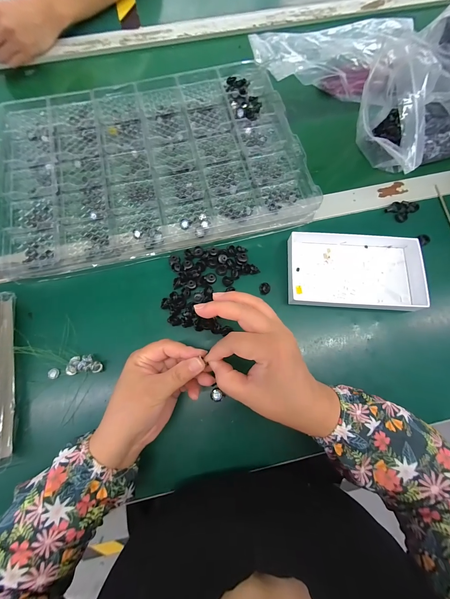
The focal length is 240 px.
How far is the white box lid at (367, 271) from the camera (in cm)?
33.3
